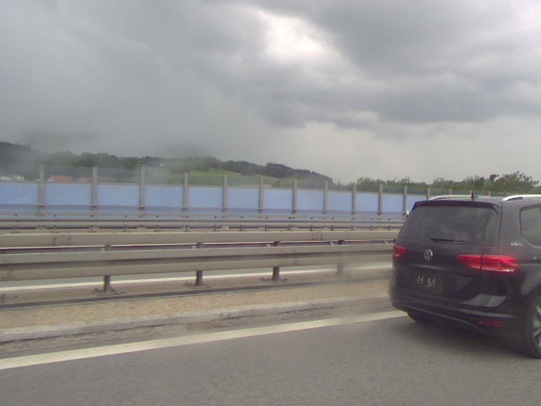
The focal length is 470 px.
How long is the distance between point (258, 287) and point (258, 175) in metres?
20.8

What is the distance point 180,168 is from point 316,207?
793 cm

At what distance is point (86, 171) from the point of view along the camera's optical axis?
20.4 meters

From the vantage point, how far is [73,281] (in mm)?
7113

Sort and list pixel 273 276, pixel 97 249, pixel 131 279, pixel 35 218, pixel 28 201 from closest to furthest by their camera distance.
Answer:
pixel 273 276 → pixel 97 249 → pixel 131 279 → pixel 35 218 → pixel 28 201

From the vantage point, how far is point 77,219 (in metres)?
18.9

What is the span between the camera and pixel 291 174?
25.1 m

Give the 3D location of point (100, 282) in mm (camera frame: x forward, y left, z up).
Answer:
(7140, 2539, -1136)

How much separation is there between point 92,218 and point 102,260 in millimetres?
13737

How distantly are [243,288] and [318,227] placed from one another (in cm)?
2043

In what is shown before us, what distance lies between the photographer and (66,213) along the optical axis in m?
18.6

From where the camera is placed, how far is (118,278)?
8.06 metres

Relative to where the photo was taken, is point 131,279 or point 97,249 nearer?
point 97,249

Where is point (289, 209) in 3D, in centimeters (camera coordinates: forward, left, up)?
(2521, -106, -33)

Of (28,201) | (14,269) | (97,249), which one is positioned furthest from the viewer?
(28,201)

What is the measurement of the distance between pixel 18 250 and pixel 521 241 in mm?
6091

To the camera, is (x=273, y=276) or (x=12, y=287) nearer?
(x=273, y=276)

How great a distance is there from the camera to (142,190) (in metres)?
21.5

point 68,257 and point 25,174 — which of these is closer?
point 68,257

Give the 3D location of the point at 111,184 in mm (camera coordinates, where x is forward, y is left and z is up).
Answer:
(20939, 6936, 781)

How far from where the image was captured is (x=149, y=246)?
671 cm

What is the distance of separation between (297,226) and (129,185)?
27.2ft

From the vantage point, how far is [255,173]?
24.1m
